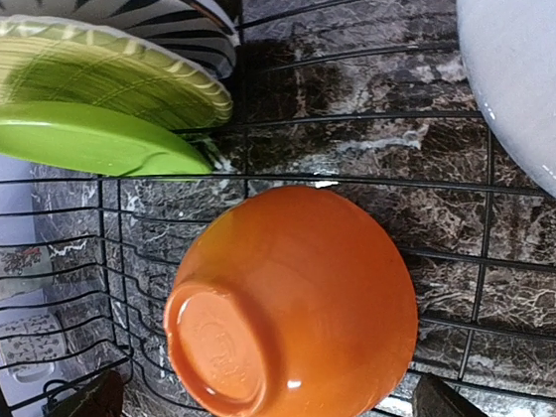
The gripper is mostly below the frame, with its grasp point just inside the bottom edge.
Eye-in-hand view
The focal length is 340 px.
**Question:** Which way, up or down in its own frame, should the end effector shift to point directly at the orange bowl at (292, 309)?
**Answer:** Up

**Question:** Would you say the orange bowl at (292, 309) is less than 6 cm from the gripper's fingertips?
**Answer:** Yes

